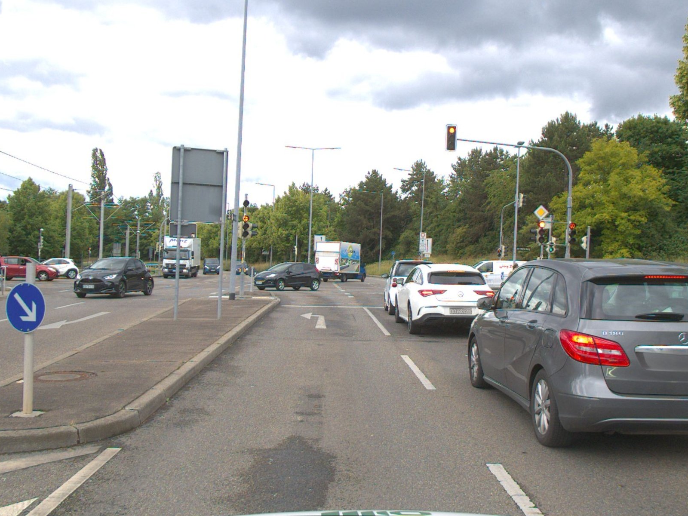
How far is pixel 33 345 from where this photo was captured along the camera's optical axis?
1192 centimetres

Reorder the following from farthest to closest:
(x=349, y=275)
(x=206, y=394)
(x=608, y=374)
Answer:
(x=349, y=275) > (x=206, y=394) > (x=608, y=374)

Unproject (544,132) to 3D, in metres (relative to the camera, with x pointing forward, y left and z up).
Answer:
(75.31, -21.71, 12.94)

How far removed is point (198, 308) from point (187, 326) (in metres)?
5.21

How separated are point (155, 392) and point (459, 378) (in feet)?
13.2

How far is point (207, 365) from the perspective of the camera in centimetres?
956

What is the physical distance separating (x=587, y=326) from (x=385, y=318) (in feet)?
42.3

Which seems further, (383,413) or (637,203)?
(637,203)

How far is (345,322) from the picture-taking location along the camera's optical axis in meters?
17.0

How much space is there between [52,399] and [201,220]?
9361 mm

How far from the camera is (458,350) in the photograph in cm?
1196

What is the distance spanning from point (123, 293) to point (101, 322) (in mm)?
10250

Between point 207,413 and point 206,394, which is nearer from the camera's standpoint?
point 207,413

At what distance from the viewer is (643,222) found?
66.4 m

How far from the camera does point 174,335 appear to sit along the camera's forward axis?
12.4 m

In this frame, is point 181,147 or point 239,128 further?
point 239,128

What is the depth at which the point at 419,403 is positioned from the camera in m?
7.36

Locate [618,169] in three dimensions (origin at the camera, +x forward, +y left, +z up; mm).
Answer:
(66184, -26101, 8010)

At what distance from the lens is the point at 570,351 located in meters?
5.44

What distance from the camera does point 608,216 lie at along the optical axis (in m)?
64.0

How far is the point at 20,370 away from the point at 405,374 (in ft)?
16.9

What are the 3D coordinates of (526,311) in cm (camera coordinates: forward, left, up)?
(682, -179, -50)

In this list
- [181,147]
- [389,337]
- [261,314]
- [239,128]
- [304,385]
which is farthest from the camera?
[239,128]
